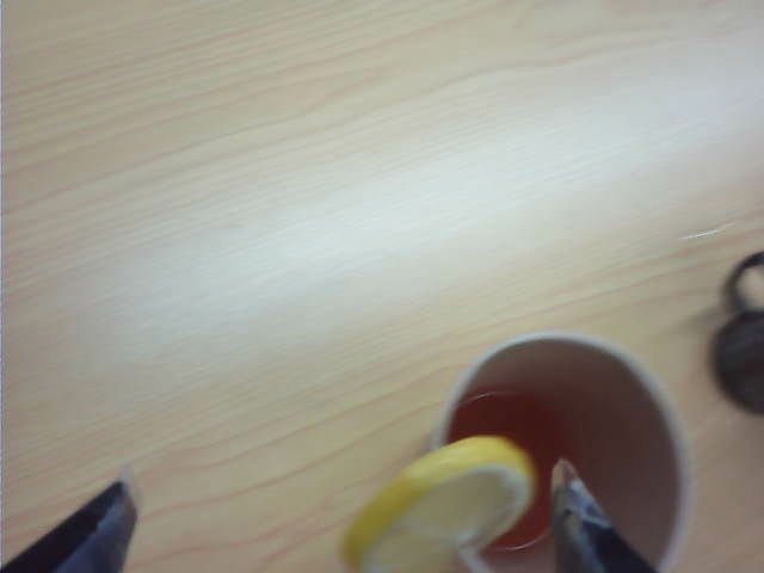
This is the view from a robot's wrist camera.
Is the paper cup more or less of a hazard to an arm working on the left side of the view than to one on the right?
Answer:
less
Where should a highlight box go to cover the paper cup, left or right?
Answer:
right
